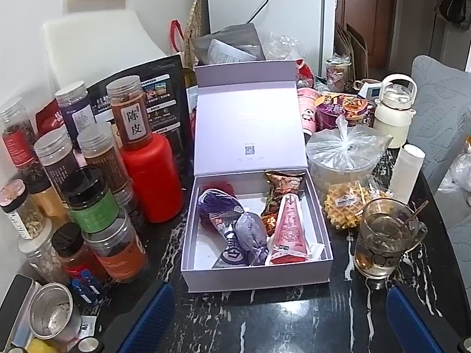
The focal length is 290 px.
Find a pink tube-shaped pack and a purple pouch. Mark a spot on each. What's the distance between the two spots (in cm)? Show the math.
Pink tube-shaped pack: at (291, 231), depth ≈ 46.7 cm
Purple pouch: at (249, 236), depth ≈ 43.6 cm
Offset across the image ≈ 6.6 cm
Depth offset = 46.7 - 43.6 = 3.1 cm
Total distance = √(offset across the image² + depth offset²) = √(6.6² + 3.1²) = 7.3 cm
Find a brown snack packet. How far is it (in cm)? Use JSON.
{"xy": [282, 189], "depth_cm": 53.9}
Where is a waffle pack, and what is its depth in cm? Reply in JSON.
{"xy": [346, 205], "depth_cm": 51.0}
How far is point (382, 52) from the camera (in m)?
3.527
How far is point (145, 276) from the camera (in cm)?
44.7
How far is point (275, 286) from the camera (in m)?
0.434
